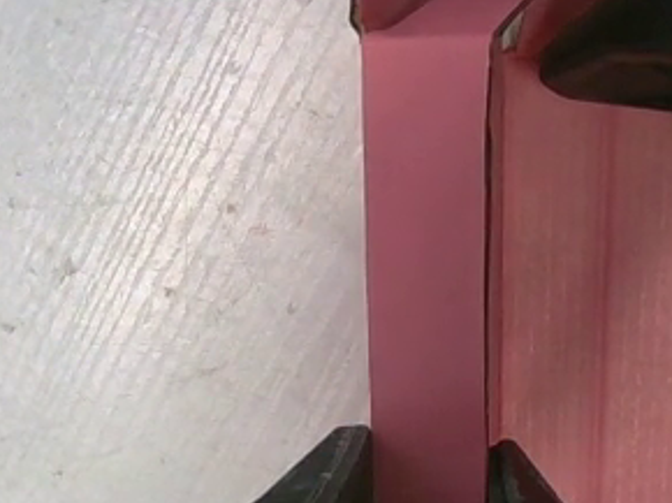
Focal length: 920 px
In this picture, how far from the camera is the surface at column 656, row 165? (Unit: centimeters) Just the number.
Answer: 20.4
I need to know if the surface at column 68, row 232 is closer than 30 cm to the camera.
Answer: Yes.
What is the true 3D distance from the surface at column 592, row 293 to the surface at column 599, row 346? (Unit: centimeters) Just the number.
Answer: 1.3
